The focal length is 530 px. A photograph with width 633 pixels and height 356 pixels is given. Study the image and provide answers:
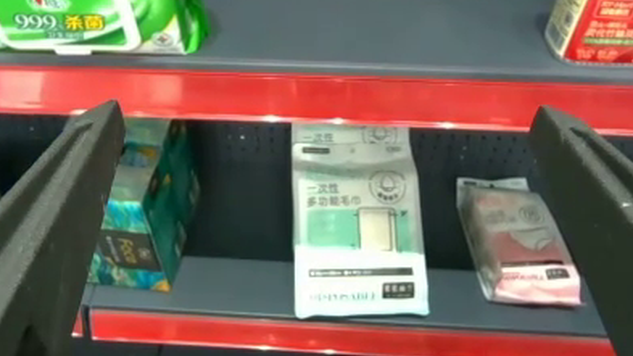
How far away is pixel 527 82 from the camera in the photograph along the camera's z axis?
0.412m

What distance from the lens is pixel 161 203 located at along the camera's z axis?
26.21 inches

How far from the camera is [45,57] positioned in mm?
410

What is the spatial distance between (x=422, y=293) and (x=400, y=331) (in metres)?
0.056

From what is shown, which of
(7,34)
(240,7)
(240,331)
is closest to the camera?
(7,34)

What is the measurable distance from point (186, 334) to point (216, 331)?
4.4 centimetres

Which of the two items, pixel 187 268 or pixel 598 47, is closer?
pixel 598 47

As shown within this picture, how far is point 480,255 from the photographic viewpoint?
2.523 feet

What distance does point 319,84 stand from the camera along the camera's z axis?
41.0 cm

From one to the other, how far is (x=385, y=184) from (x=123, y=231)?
348mm

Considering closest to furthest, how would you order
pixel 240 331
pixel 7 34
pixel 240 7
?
pixel 7 34 < pixel 240 7 < pixel 240 331

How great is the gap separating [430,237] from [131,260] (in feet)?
1.426

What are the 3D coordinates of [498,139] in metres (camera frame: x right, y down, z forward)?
(0.283, -0.061, 0.837)

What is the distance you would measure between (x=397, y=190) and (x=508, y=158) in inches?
9.41

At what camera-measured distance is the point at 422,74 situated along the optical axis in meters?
0.411

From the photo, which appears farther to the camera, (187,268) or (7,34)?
(187,268)

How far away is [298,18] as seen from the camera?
0.469 m

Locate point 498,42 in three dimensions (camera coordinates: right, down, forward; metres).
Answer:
(0.154, -0.115, 0.449)

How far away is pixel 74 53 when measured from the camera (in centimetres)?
40.7

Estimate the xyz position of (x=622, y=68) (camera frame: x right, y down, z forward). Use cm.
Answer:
(24.3, -8.7, 42.5)

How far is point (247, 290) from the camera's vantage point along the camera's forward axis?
2.416 feet

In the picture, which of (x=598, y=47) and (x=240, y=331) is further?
(x=240, y=331)

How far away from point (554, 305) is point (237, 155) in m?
0.512
